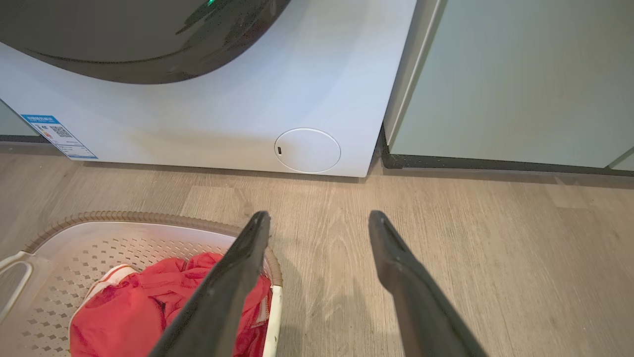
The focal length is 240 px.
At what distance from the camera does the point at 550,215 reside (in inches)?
17.92

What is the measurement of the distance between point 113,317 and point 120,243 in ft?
0.295

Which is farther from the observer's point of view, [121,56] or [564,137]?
[564,137]

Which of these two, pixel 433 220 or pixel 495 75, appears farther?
pixel 433 220

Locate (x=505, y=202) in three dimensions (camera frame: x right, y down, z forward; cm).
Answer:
(37.7, 5.0, 47.3)

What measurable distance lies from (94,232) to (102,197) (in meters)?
0.242

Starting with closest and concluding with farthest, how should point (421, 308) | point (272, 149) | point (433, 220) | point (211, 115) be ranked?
point (421, 308) → point (211, 115) → point (272, 149) → point (433, 220)

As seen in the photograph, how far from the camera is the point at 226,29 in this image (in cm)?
21.6

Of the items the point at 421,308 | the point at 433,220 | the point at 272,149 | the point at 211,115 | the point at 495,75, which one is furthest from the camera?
the point at 433,220

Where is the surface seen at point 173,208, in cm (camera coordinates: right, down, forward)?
(-26.5, 6.0, 45.6)

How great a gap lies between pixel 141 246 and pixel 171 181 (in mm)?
208

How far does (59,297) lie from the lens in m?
0.273

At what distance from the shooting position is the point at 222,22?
0.212 m

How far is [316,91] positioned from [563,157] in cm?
45.2

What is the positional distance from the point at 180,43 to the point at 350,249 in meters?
0.363

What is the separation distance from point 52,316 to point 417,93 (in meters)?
0.516

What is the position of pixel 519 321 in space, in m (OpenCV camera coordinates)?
(0.307, 0.215, 0.350)

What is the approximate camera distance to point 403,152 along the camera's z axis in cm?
41.6

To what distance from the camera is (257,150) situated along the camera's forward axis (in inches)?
16.24

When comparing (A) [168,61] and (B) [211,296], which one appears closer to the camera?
(B) [211,296]

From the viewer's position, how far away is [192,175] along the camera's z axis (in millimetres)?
497

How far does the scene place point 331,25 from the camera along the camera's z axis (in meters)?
0.241

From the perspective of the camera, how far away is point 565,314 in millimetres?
353
